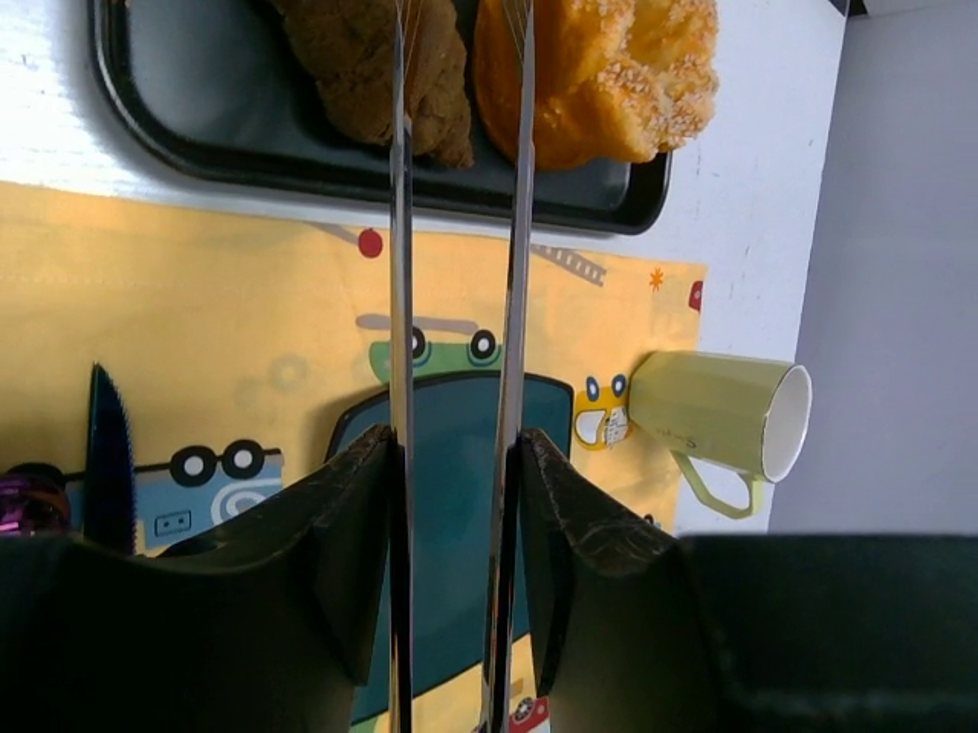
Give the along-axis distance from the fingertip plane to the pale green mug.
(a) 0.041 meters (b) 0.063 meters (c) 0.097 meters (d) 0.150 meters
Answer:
(d)
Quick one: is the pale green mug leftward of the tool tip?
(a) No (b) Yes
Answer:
(a)
